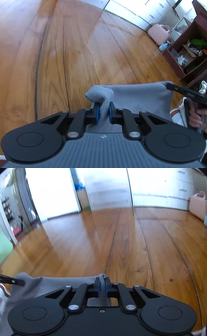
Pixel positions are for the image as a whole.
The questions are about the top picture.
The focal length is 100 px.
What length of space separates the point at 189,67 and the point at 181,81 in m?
0.246

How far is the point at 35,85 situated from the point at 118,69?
0.888ft

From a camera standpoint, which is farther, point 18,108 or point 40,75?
point 40,75

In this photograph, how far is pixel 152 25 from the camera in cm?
113.1

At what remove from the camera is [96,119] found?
0.323 feet

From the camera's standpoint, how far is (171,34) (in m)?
0.988

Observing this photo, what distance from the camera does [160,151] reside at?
0.043m

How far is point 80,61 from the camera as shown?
11.78 inches

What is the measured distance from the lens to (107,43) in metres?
0.445

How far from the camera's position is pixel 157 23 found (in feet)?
3.617

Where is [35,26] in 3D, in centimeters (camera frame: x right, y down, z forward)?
(-24.4, -20.7, 28.1)

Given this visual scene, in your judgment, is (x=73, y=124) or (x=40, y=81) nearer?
(x=73, y=124)

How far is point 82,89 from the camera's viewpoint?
251 mm

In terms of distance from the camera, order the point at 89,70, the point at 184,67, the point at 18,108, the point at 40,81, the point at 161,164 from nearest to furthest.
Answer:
the point at 161,164 → the point at 18,108 → the point at 40,81 → the point at 89,70 → the point at 184,67

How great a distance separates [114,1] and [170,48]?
2.439ft

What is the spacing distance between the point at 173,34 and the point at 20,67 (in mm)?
1416

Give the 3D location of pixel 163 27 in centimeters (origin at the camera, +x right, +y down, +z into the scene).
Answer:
(78.8, -74.5, 108.7)
